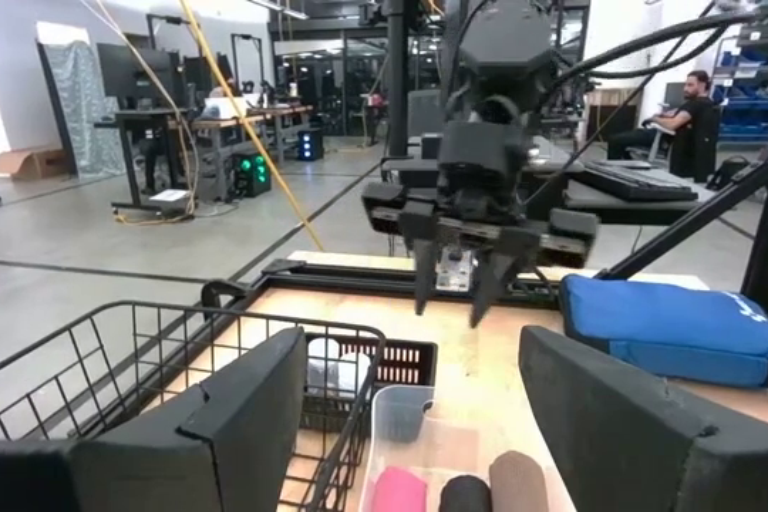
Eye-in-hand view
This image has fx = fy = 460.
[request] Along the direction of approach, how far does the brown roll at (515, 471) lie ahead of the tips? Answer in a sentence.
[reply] The remaining forward travel before the fingers are even with the brown roll at (515, 471) is 6.4 inches.
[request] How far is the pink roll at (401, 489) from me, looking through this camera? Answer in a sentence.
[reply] Measured from the camera, the pink roll at (401, 489) is 12.8 inches away.
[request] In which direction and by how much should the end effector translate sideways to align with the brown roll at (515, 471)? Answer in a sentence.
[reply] I need to move sideways to line up with the brown roll at (515, 471), and the move is 3.7 inches to the right.
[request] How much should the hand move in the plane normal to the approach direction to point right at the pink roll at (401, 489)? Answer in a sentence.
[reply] To line the gripper up with the pink roll at (401, 489) in its own frame, it should move 0.4 inches to the right and 8.2 inches down.
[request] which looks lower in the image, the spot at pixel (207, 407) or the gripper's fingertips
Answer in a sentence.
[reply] In the image, the spot at pixel (207, 407) appears lower than the gripper's fingertips.
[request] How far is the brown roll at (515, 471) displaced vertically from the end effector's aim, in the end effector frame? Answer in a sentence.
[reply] Looking through the wrist camera, the vertical separation between the gripper's forward line and the brown roll at (515, 471) is 7.9 inches down.
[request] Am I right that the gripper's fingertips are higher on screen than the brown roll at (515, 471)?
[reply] Yes.
